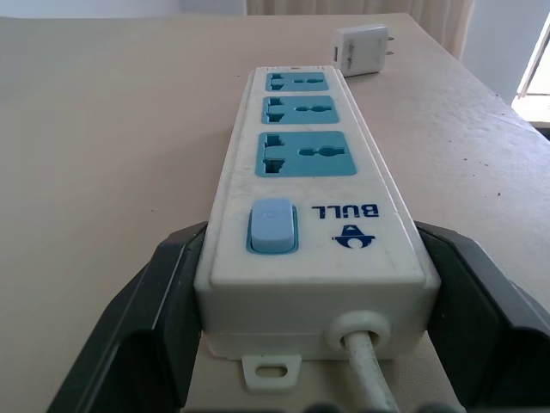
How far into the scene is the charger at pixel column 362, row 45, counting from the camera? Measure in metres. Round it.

About 0.27m.

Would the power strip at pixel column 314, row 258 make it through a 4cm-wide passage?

No.

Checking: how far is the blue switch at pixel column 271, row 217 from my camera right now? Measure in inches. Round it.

About 3in.

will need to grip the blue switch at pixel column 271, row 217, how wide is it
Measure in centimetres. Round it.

About 1cm.

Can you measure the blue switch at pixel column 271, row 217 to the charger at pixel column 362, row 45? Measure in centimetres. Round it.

About 23cm.

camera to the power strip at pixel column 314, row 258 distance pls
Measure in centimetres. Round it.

About 8cm.

